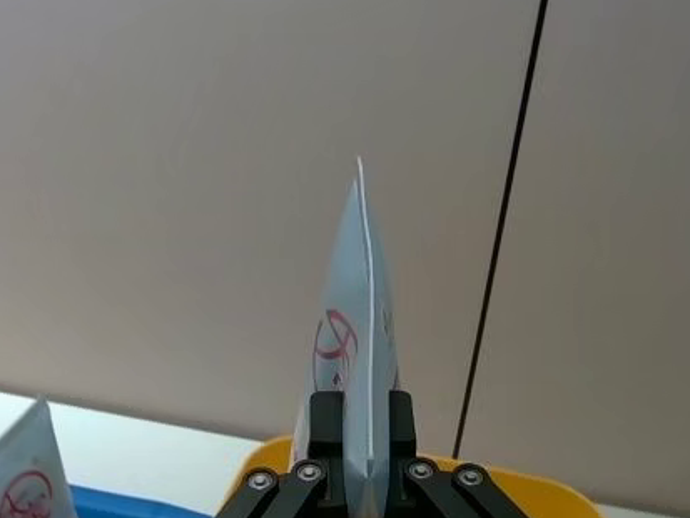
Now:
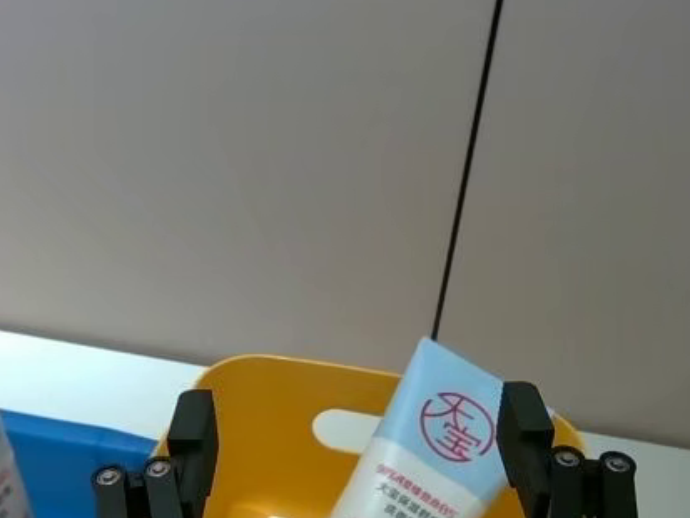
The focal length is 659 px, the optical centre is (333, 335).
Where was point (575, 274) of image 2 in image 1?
[600, 356]
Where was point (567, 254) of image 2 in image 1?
[591, 337]
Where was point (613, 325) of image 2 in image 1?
[639, 403]
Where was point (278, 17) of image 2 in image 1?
[322, 129]
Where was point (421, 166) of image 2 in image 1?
[452, 257]
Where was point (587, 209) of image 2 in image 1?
[609, 296]
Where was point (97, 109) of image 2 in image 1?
[156, 206]
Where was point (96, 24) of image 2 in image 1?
[159, 134]
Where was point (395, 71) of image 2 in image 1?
[427, 174]
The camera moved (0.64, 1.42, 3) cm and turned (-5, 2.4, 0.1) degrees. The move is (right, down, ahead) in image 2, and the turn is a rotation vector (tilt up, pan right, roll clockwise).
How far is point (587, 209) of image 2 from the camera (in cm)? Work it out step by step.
Match in image 1: (609, 296)
Lens distortion: small
Without the rotation = (609, 296) rotated by (5, -2.4, -0.1) degrees = (579, 239)
Disparity in y = 239 - 209 = 30 px
Pixels from centre = 239 - 335 = -96 px
Depth = (focal length · move down - pixels from centre · move ahead) / disparity = (659 · 1.42 - (-96) · 3) / 30 = (935.78 - (-288)) / 30 = 1223.78 / 30 = 40.8 cm
